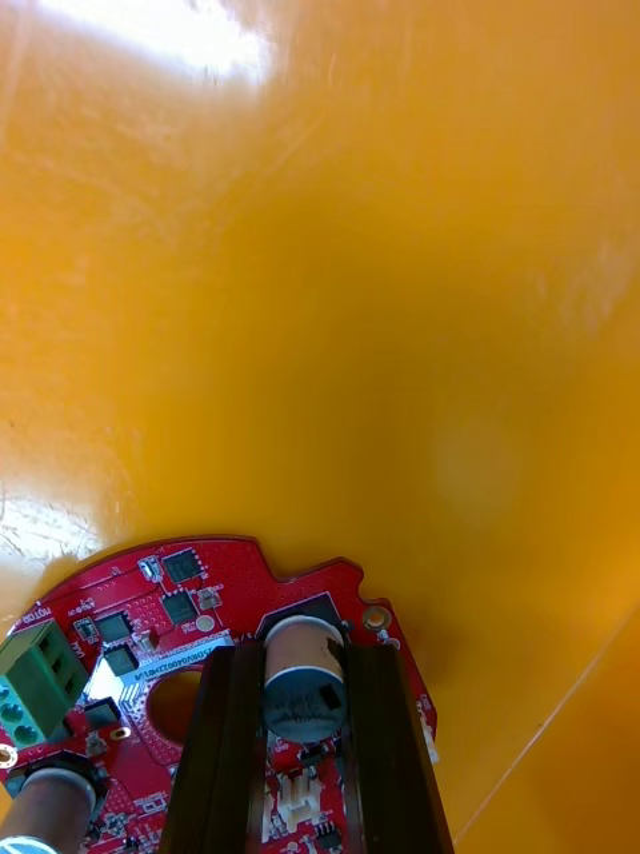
- Determine the distance from the round red circuit board at x=200, y=599 to the grey cylinder at x=300, y=667. In centimeters, please.
- Best guess: 2.4 centimeters.
- To pick up the grey cylinder at x=300, y=667, how wide is it across? In centimeters, please.
- Something like 1.4 centimeters.
